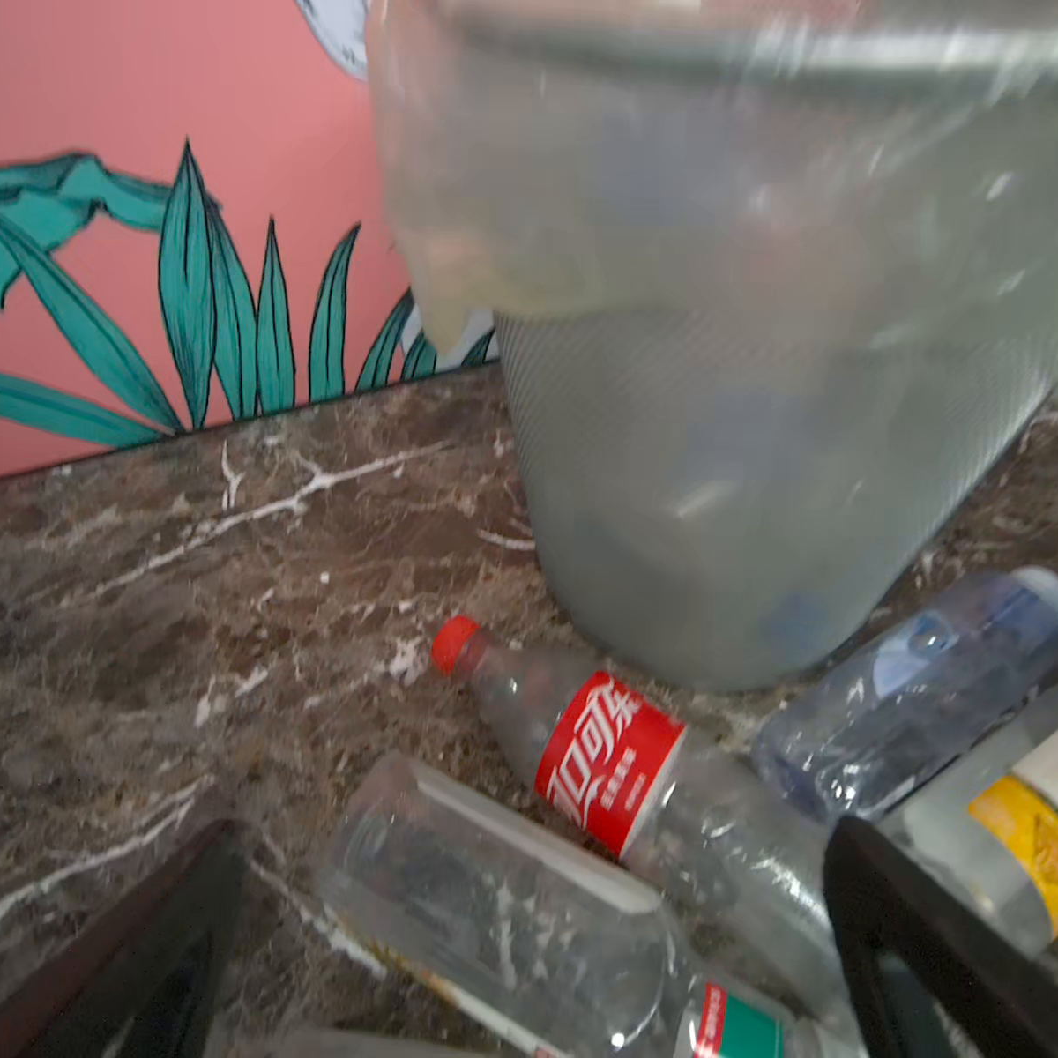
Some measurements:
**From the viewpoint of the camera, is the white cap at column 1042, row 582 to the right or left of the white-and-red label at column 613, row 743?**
right

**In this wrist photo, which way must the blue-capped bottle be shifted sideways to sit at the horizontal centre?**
left

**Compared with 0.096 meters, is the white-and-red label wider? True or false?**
false

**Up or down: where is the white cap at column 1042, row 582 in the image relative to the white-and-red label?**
up

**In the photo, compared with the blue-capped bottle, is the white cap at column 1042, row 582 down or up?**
up

